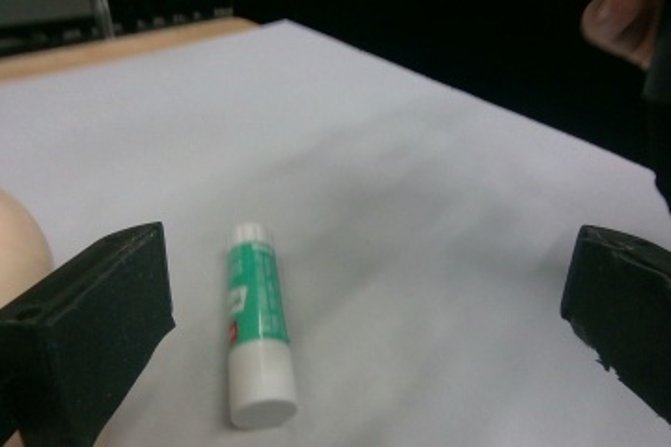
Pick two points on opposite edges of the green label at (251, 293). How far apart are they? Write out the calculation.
Real size ≈ 2.3 cm
Edge pixels: (228, 295), (279, 291)
Size in the image = √((279 - 228)² + (295 - 291)²) = 51 px
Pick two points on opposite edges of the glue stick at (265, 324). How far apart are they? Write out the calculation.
Real size ≈ 2.3 cm
Edge pixels: (230, 326), (284, 324)
Size in the image = √((284 - 230)² + (326 - 324)²) = 54 px
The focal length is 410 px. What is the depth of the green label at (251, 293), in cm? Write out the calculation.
Depth = focal length × real size / size in the image = 410 × 2.3 / 51 = 18.5 cm
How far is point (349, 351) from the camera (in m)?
0.194
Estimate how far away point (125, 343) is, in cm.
6.9
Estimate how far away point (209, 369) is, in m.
0.178
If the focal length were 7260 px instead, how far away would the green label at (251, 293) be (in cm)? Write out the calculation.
Depth = focal length × real size / size in the image = 7260 × 2.3 / 51 = 327.4 cm
